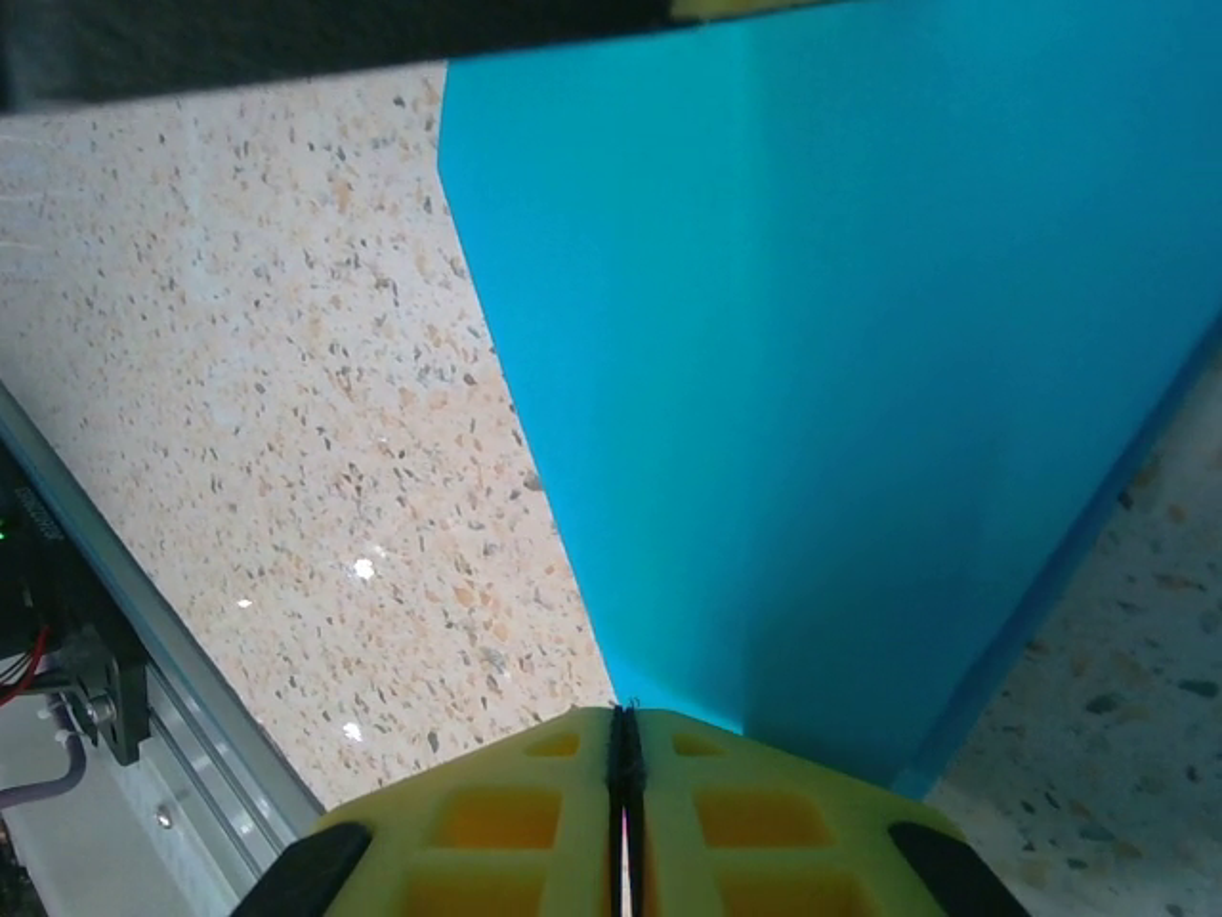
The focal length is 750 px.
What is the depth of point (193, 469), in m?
0.213
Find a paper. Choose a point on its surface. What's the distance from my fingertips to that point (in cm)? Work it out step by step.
Where the fingertips would meet: at (624, 744), depth ≈ 9.3 cm
Paper: at (841, 344), depth ≈ 8.1 cm
Ahead = object depth − fingertip depth = 8.1 − 9.3 = -1.2 cm
Right of the fingertips ≈ 2.3 cm
Down from the fingertips ≈ -4.8 cm
Total distance = √(ahead² + right² + down²) = √((-1.2)² + 2.3² + (-4.8)²) = 5.5 cm
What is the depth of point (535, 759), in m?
0.075
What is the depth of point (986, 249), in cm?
7.0
